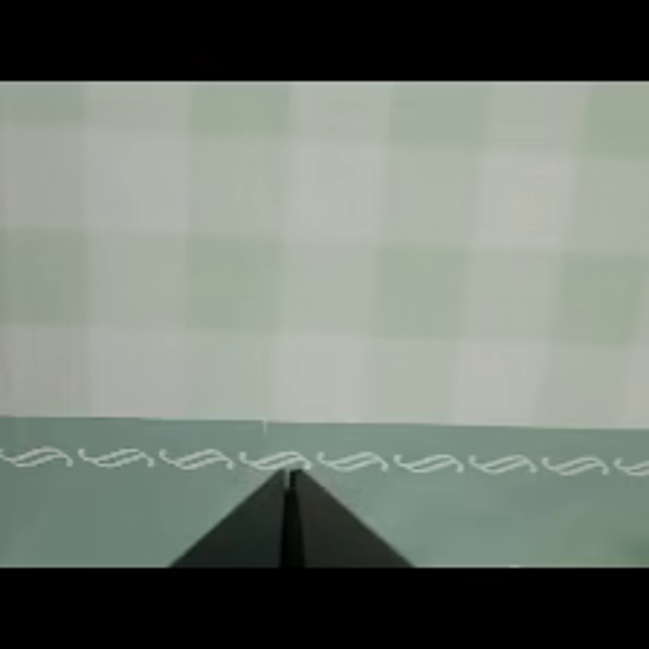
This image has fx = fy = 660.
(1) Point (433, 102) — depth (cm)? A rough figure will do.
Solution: 28 cm
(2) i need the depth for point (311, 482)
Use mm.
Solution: 184 mm
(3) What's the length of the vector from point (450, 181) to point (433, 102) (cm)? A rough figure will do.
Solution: 3 cm
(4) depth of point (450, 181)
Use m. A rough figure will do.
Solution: 0.29 m
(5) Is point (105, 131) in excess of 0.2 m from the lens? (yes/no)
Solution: Yes
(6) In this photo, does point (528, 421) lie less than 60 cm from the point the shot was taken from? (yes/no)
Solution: Yes
